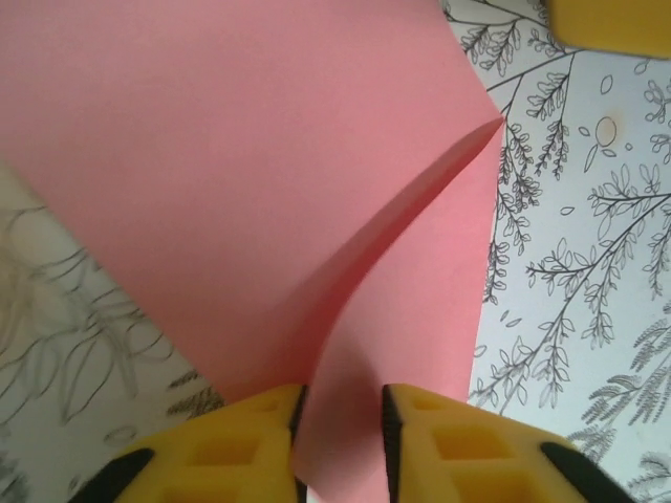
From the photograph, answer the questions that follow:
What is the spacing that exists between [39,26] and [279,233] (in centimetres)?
5.6

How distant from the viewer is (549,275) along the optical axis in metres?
0.123

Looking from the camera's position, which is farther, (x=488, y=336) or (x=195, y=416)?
(x=488, y=336)

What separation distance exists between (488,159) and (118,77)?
0.289 feet

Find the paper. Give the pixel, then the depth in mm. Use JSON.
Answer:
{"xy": [261, 210], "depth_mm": 88}

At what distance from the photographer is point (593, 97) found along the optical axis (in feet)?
0.397

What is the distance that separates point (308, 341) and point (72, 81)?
0.070 meters

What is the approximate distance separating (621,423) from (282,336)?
0.132 meters

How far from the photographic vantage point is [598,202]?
4.99 inches

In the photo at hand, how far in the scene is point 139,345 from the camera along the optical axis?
8.3 cm

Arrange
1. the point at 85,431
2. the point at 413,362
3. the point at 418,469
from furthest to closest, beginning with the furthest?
the point at 413,362, the point at 85,431, the point at 418,469

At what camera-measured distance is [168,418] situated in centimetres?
8.7

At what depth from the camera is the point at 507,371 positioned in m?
0.121

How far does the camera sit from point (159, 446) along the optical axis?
64mm

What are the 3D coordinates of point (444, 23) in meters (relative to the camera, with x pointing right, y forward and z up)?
(0.026, 0.100, 0.056)

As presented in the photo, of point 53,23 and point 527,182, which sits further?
point 527,182

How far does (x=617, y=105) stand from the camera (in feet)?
0.409

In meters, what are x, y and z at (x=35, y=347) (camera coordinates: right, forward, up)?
(-0.057, 0.076, -0.018)
